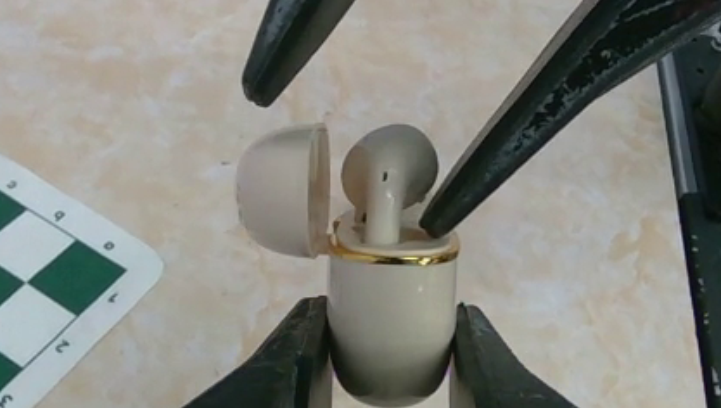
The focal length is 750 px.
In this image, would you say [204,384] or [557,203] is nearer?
[204,384]

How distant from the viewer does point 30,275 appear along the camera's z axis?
0.413 m

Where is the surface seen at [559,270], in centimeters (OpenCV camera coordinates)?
(12.3, 4.1, 45.8)

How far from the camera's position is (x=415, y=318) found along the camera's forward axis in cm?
11.9

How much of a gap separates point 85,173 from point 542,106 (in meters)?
0.406

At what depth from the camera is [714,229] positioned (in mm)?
491

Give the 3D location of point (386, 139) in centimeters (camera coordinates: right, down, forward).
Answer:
(0.4, -1.1, 12.6)

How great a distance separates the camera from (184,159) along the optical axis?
0.480 m

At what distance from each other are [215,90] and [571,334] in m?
0.287

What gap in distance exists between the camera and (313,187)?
0.392 ft

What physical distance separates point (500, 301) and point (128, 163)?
9.62 inches

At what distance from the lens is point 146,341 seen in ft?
1.302

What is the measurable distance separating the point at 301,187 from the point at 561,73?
0.042 metres

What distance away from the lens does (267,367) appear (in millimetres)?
106

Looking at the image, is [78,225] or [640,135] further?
[640,135]

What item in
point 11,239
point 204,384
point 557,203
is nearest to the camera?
point 204,384

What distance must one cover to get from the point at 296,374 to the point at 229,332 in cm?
31.3

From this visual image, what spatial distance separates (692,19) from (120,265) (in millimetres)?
377

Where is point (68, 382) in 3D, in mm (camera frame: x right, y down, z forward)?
(-147, 90, 378)

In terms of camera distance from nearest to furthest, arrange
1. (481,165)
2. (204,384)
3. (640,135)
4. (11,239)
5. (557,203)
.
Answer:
1. (481,165)
2. (204,384)
3. (11,239)
4. (557,203)
5. (640,135)

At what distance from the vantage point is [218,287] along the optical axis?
423 mm

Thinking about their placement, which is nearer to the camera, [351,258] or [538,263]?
[351,258]

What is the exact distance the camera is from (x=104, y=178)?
46.3 cm
